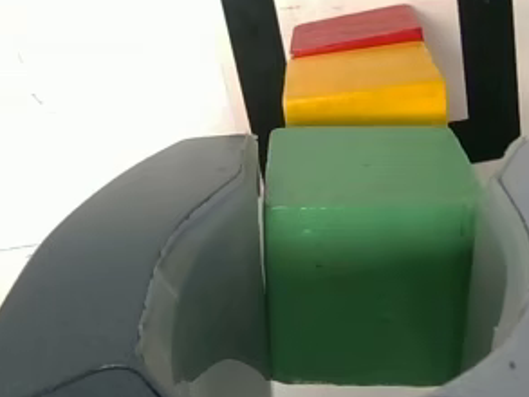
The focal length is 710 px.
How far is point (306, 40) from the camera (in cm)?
22.2
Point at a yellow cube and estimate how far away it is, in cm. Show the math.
Location: (389, 85)
Edge pixels: (285, 88), (443, 82)
Span in pixels = sqrt((443 - 285)**2 + (88 - 82)**2) = 158 px
Real span ~ 4.1 cm
Distance = focal length * real span / span in pixels = 710 * 4.1 / 158 = 18.4 cm
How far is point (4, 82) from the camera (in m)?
0.265
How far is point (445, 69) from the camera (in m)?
0.251
